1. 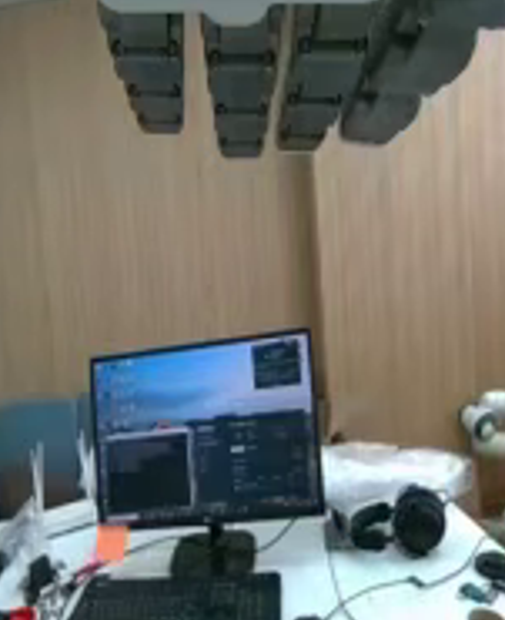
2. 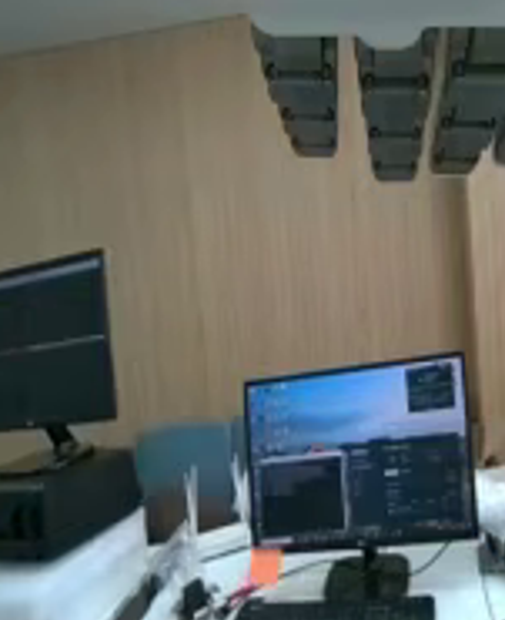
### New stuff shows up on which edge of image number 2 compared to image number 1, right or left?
left

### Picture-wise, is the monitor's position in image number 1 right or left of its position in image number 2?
left

